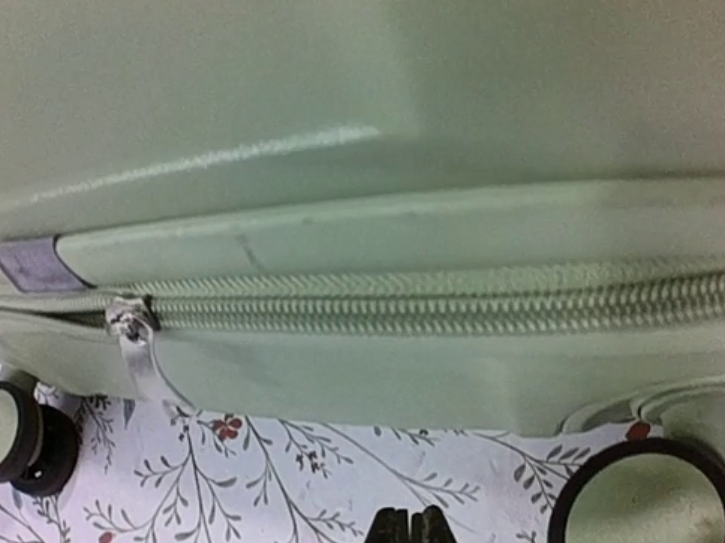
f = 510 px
[request] Need the camera-distance difference: the point at (475, 509) minus the point at (330, 84). [m]
[reply] 0.106
[request] The point at (35, 317) is it farther from camera than the point at (249, 482)? Answer yes or no.
[reply] no
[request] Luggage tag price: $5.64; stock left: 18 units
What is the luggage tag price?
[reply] The luggage tag price is $5.64.
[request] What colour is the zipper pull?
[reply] The zipper pull is silver.
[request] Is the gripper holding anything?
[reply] No, the gripper doesn't appear to be holding anything.
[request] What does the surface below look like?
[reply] White with a floral and leaf print
[request] Looking at this photo, what's the depth of the point at (327, 41) (m)?
[reply] 0.063
[request] How far from the camera would you say the zipper track @ (519, 304) is (m)?
[reply] 0.080
